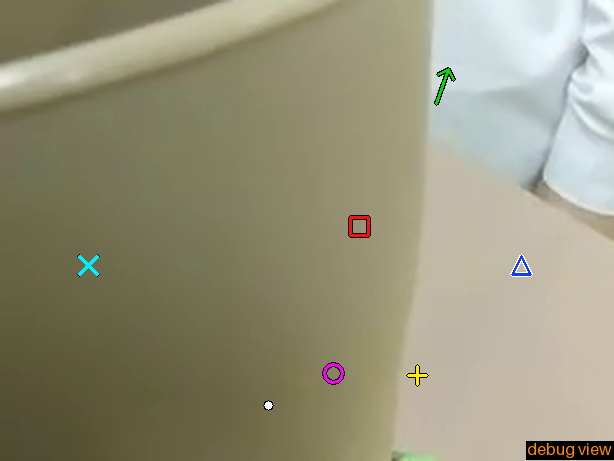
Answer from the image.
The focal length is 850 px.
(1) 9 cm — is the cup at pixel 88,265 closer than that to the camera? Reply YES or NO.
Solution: YES
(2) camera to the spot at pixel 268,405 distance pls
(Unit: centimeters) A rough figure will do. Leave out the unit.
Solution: 7
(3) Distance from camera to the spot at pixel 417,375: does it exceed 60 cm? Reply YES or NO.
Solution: NO
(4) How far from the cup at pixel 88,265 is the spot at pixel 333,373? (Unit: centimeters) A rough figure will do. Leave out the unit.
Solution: 3
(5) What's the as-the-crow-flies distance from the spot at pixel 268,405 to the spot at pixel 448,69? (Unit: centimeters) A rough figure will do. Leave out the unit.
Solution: 54
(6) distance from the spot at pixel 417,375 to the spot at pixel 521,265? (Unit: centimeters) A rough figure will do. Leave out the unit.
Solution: 6
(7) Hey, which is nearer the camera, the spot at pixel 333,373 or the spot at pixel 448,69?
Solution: spot at pixel 333,373
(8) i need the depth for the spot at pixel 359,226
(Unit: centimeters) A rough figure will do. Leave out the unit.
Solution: 7
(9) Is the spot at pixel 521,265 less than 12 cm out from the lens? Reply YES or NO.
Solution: NO
